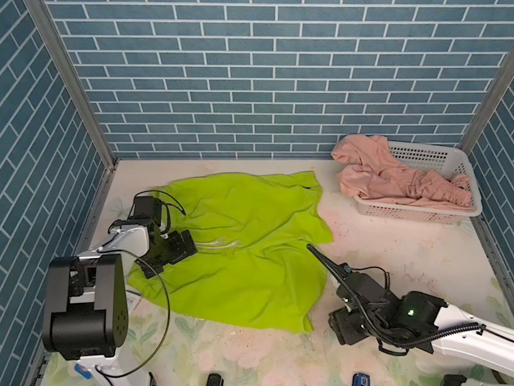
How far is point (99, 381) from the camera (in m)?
0.566
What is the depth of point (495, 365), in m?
0.502
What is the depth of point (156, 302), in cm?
91.8
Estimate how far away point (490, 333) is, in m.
0.504
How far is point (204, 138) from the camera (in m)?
1.235
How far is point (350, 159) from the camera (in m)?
1.109
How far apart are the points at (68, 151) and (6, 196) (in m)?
0.287
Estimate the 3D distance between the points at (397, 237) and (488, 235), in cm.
30.6
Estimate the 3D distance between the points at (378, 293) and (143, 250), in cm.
43.2
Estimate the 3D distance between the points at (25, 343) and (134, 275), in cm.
27.8
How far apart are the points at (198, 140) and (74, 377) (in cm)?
75.0
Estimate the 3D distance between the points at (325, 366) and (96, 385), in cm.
50.6
